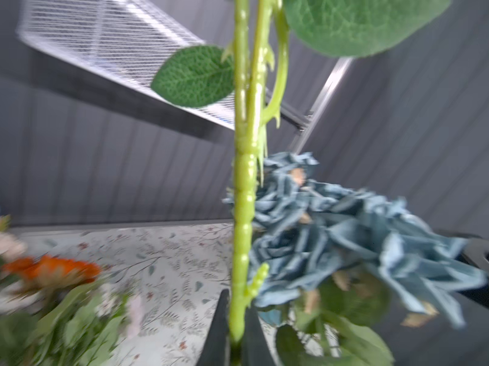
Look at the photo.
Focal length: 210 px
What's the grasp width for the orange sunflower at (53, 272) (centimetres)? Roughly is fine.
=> 4 cm.
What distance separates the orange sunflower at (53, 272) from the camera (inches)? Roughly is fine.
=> 10 in.
